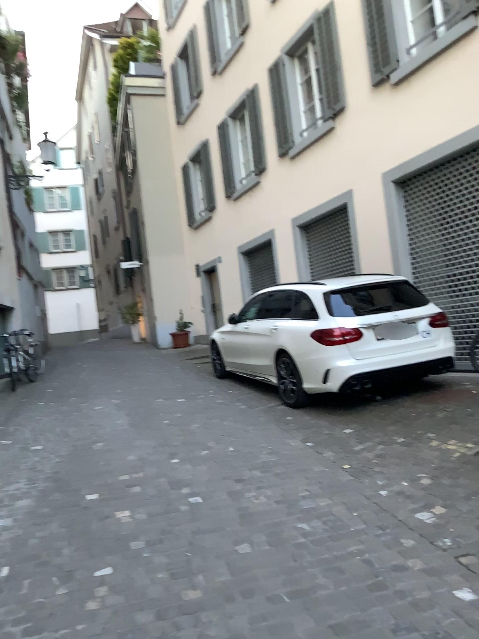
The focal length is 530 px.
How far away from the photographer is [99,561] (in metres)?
2.85

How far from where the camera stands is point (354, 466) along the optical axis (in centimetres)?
399

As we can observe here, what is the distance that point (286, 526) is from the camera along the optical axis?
3.09 m

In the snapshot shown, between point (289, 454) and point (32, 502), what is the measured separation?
200cm

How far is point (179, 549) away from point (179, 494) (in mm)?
790

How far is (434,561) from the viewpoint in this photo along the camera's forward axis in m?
2.60

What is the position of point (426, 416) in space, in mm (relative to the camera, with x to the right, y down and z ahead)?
(1688, 935, 4770)

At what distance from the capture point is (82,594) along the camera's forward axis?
256 cm

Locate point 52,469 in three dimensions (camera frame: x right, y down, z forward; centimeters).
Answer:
(-156, 131, 446)

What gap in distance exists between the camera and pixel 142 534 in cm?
313

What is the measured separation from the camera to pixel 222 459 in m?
4.41

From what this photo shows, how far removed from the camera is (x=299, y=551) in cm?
278

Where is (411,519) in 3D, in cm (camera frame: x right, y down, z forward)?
(100, 119, 307)

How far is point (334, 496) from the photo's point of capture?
348 cm
